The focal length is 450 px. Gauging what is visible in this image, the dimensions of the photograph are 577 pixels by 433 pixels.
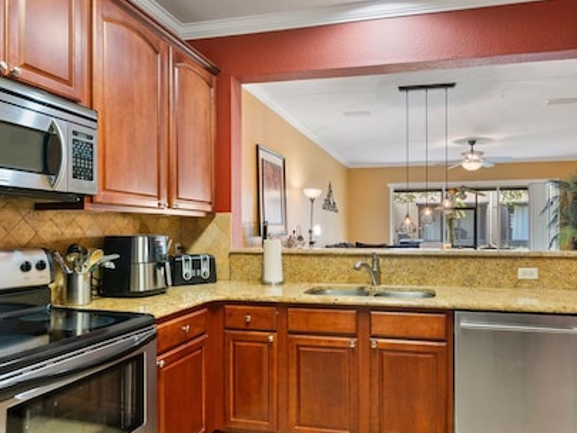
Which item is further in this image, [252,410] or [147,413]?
[252,410]

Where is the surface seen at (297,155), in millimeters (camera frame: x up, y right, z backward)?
(766, 126, -5801)

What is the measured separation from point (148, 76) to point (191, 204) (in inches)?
30.3

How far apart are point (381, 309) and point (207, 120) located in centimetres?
170

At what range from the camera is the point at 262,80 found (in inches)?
126

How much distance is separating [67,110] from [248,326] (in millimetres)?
1343

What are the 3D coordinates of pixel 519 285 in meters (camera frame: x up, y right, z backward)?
(-0.41, 1.38, -2.56)

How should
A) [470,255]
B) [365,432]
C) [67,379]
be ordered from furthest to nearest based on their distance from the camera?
1. [470,255]
2. [365,432]
3. [67,379]

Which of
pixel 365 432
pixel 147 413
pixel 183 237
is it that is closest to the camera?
pixel 147 413

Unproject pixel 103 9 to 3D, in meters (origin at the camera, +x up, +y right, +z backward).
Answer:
(0.96, -0.85, -2.22)

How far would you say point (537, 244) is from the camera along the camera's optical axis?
8626 millimetres

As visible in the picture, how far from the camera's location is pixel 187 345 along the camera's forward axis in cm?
227

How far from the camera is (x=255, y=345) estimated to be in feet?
8.06

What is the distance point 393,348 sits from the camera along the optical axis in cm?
221

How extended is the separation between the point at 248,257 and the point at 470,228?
23.9 feet

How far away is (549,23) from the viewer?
2501mm

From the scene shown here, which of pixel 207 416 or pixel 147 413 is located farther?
pixel 207 416

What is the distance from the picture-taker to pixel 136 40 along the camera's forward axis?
2436 millimetres

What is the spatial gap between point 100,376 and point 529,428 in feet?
6.16

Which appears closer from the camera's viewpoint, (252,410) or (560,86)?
(252,410)

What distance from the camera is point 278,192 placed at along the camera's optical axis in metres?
4.85

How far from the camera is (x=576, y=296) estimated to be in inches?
86.7

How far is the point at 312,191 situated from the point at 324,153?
1.56 metres
